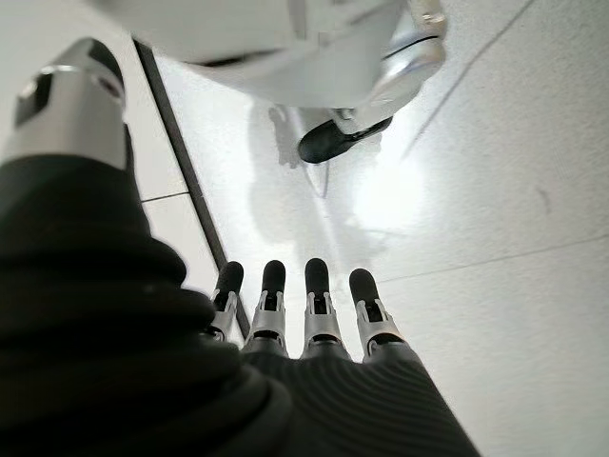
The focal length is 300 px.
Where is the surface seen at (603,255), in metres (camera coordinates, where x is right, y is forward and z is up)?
(0.544, 0.517, -0.074)

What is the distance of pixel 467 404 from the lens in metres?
0.607

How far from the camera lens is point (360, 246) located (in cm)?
59.2

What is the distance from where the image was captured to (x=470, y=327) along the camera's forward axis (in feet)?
1.906

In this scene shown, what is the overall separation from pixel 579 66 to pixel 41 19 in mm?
768

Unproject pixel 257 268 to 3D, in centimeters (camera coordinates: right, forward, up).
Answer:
(-5.5, 63.6, -12.1)

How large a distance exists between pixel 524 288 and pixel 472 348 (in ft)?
0.491

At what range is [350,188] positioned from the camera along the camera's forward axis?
57.5 centimetres

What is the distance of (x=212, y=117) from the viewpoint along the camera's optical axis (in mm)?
603

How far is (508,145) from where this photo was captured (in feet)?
1.689

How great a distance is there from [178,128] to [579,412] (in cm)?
94.6

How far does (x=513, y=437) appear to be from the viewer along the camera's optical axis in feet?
1.968

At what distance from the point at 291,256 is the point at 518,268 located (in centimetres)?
40.9

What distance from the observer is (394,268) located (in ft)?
1.929
